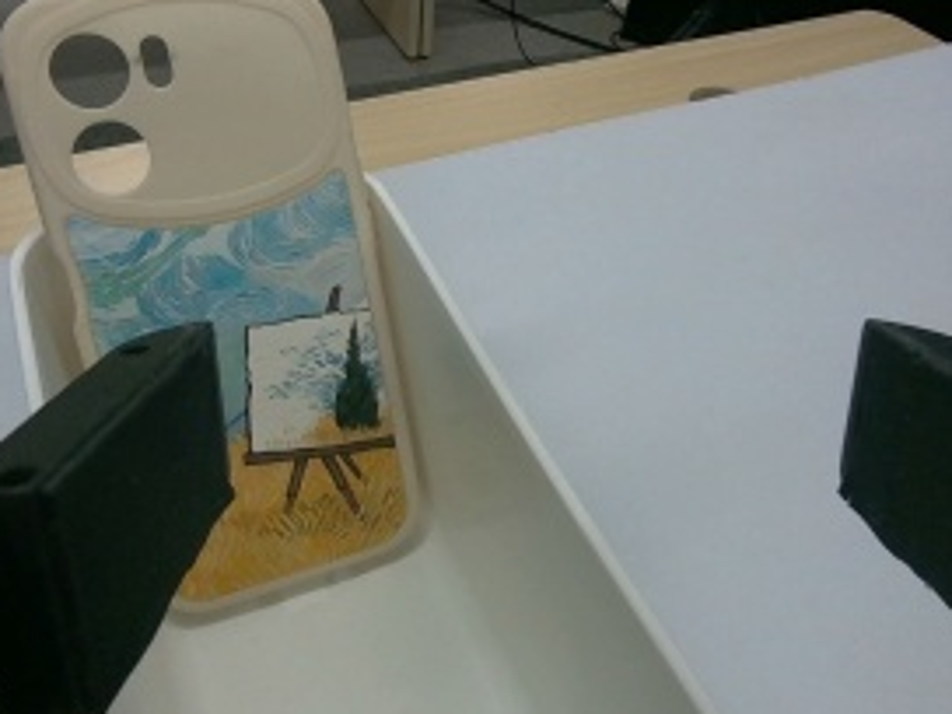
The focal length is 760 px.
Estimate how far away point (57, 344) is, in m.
0.20
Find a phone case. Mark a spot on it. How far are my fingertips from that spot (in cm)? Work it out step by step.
Where the fingertips would meet: at (539, 355), depth: about 11.4 cm
Phone case: at (232, 243), depth: about 20.3 cm
Forward = object depth - fingertip depth = 20.3 - 11.4 = 8.9 cm
Right of the fingertips: about -7.4 cm
Down from the fingertips: about -2.4 cm
Distance = sqrt(forward^2 + right^2 + down^2) = sqrt(8.9^2 + (-7.4)^2 + (-2.4)^2) = 11.8 cm
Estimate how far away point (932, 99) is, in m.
0.49
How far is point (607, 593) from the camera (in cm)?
14.7
